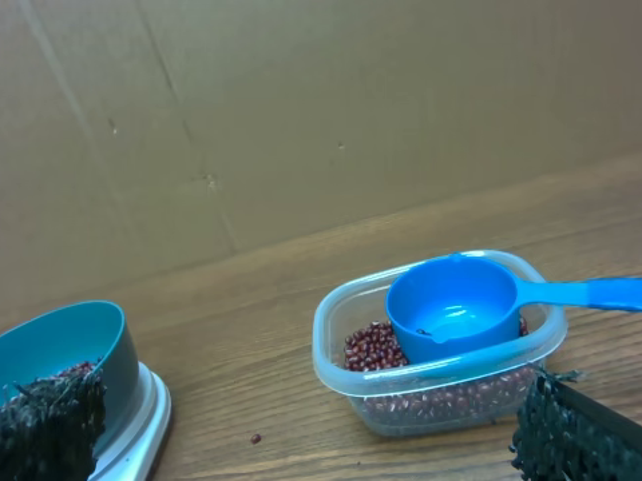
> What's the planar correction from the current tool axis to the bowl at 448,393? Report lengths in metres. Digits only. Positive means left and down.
-0.078, 0.120
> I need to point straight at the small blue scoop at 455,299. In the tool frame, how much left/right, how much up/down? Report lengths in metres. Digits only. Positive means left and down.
-0.105, 0.109
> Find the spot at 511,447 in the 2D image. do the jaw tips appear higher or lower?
higher
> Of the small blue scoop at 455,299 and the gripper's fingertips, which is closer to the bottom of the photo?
the gripper's fingertips
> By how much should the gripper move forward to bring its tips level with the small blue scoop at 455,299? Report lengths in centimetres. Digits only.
21.0
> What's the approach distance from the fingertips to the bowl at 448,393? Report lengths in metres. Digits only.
0.125
